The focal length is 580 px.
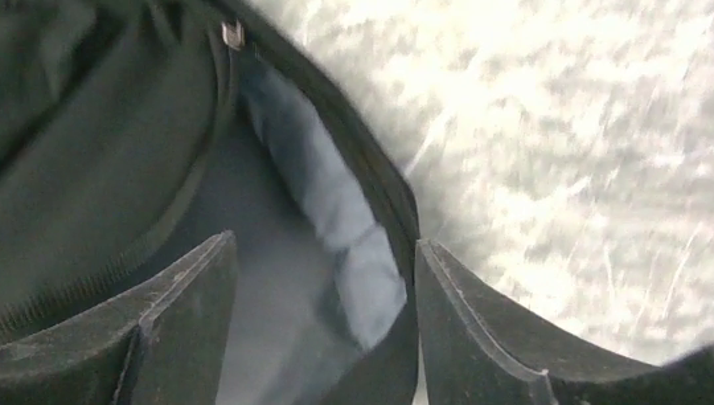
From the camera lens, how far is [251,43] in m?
0.274

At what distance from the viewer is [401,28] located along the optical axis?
335mm

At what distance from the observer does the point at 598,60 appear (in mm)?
309

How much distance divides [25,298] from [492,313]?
0.235m

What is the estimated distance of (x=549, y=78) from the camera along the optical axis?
1.026ft

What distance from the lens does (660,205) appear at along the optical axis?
0.961ft

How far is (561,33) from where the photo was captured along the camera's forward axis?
0.315 metres

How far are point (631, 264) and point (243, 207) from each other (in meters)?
0.197

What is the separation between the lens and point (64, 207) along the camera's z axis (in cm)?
25.8

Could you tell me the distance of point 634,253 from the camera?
0.293 metres

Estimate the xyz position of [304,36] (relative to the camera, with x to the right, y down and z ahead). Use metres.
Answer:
(-0.032, -0.102, 0.347)

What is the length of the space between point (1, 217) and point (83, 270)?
4.8 cm

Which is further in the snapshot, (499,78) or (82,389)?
(499,78)

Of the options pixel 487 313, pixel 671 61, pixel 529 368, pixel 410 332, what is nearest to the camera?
pixel 529 368

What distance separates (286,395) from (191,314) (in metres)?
0.185

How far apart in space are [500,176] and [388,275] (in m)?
0.092

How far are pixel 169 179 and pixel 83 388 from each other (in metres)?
0.211

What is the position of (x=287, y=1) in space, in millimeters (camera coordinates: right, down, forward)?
(-44, -126, 353)

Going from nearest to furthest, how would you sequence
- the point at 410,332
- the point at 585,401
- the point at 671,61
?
the point at 585,401 → the point at 410,332 → the point at 671,61

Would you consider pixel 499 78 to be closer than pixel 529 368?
No

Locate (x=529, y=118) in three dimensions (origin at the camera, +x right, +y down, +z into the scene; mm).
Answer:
(94, -46, 312)

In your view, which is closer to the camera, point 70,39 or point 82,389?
point 82,389

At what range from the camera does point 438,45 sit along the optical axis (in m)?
0.329
